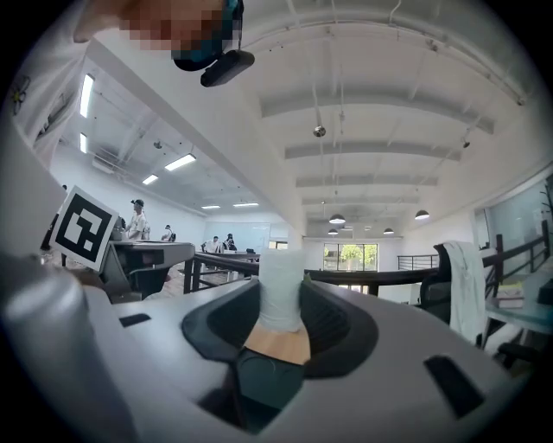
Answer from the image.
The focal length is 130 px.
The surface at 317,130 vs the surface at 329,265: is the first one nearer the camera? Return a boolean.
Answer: True
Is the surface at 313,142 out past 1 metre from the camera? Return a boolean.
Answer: True
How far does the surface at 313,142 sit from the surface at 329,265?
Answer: About 4.92 metres, straight-line.
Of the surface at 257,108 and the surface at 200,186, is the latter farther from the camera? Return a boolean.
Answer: True
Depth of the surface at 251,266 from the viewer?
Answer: Approximately 0.90 metres.
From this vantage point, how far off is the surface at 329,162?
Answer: The camera is 3.37 metres from the surface at 329,162.
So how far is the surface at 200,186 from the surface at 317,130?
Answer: Estimated: 5.32 metres.
